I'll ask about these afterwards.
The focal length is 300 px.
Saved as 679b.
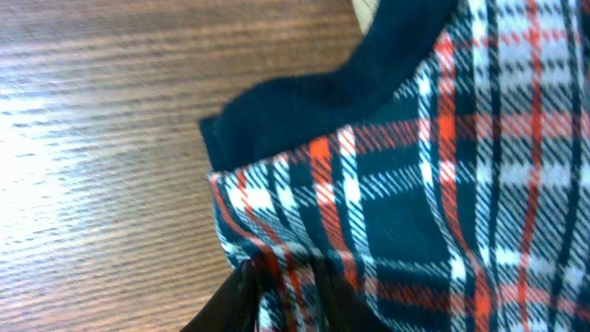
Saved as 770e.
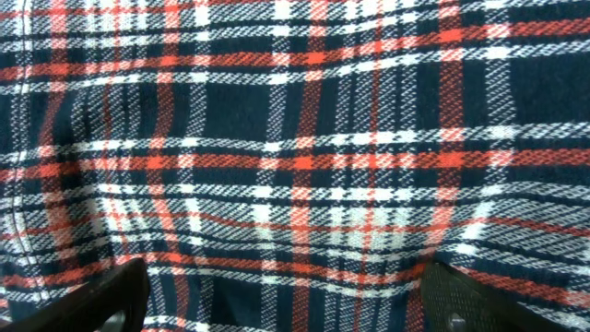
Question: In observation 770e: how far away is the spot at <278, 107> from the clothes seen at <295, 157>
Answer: approx. 0.6 inches

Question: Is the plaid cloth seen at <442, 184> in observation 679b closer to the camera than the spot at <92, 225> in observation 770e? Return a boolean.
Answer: true

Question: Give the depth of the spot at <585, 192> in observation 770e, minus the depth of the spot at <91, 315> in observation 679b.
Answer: -1.1 inches

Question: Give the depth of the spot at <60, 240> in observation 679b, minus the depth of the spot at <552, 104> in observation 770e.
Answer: 1.1 inches

